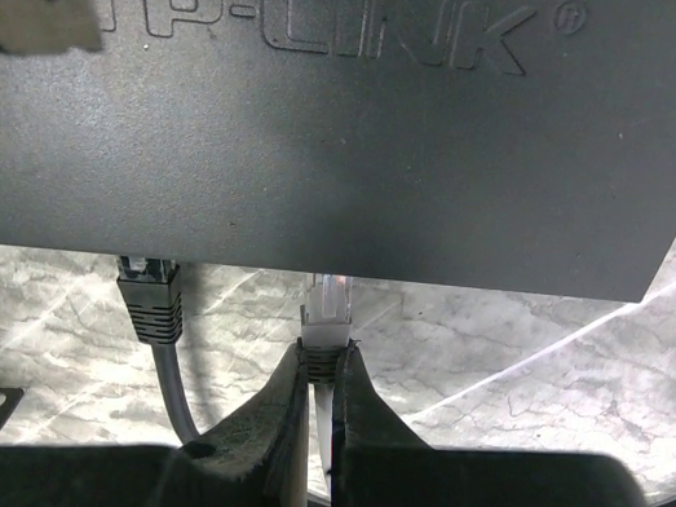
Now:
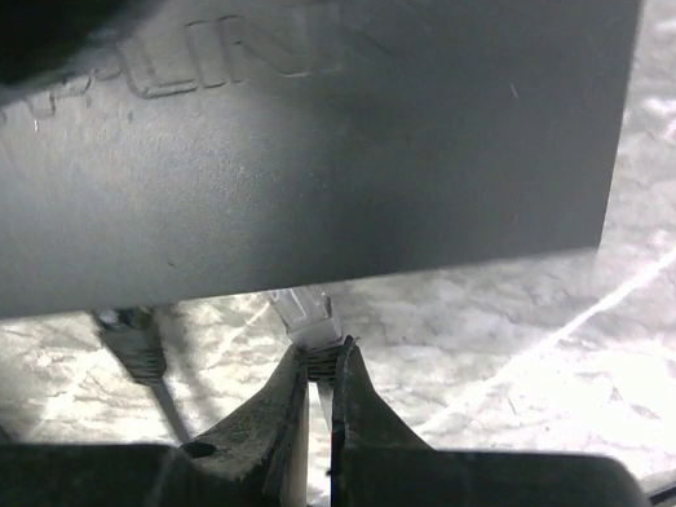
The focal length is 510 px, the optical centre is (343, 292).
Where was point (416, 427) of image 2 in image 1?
[410, 417]
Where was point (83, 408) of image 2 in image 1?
[52, 339]
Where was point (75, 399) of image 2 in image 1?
[46, 327]
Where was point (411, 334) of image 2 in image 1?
[429, 310]
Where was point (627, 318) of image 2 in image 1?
[644, 328]
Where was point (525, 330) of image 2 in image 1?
[543, 324]
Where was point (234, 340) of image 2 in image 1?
[240, 287]
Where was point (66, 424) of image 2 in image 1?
[28, 356]
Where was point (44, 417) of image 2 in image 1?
[4, 344]
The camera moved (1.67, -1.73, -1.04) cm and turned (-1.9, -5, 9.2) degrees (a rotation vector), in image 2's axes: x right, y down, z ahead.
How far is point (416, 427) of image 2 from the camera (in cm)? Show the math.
Same point in image 1: (410, 417)
Lens distortion: small
Without the rotation = (410, 417) rotated by (1.9, 5, -9.2) degrees = (473, 385)
Parallax in x = 473 - 416 = 57 px
Pixels from centre = 473 - 343 = 130 px
Depth = (focal length * move right - pixels from centre * move ahead) / parallax = (510 * 1.67 - 130 * (-1.04)) / 57 = (851.7 - (-135.2)) / 57 = 986.9 / 57 = 17.3 cm
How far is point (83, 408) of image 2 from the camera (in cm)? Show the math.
Same point in image 1: (52, 339)
Lens distortion: small
Without the rotation = (52, 339) rotated by (1.9, 5, -9.2) degrees = (118, 361)
Parallax in y = 361 - 408 = -47 px
Pixels from centre = 361 - 292 = 69 px
Depth = (focal length * move down - pixels from centre * move ahead) / parallax = (510 * (-1.73) - 69 * (-1.04)) / (-47) = (-882.3 - (-71.76)) / (-47) = -810.54 / (-47) = 17.2 cm
